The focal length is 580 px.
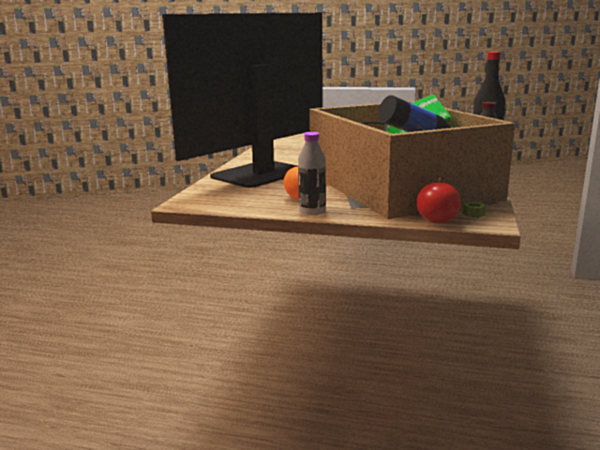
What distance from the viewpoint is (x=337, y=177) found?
136.9 centimetres

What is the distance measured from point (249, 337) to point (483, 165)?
44.18 inches

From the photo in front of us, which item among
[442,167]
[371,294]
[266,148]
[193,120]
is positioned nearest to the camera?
[442,167]

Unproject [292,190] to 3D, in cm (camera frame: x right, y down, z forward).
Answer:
(-1.8, -7.6, 127.8)

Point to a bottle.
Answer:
(312, 176)

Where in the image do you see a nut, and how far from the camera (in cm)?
(474,209), 116.4 cm

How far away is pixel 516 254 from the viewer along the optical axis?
269.4 cm

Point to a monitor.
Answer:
(242,85)

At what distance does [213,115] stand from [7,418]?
1.056 m

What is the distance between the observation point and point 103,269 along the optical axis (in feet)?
8.602

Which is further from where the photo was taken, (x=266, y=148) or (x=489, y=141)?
(x=266, y=148)

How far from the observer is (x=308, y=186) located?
118.2 cm

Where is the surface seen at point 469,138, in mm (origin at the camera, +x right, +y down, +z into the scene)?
(346, -177, 1184)

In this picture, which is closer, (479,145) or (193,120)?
(479,145)

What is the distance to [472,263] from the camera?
8.536 feet

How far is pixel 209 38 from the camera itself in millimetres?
1313

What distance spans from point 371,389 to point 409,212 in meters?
0.759

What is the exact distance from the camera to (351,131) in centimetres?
126.6

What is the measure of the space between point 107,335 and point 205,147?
1.019 metres

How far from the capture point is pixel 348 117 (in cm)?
149.6
